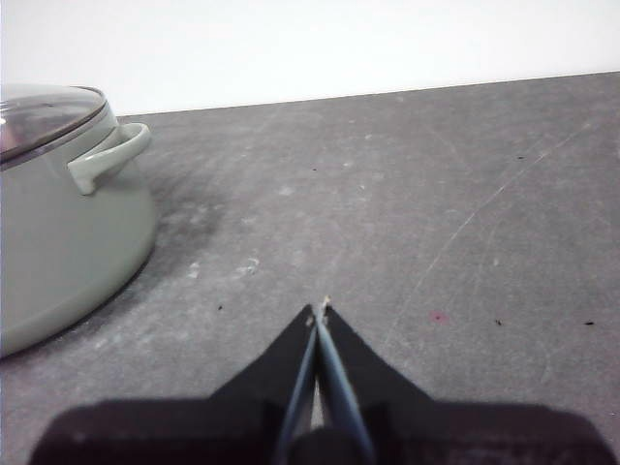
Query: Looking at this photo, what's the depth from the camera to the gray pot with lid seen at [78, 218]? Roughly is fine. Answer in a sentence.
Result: The gray pot with lid seen at [78, 218] sits 30 centimetres from the camera.
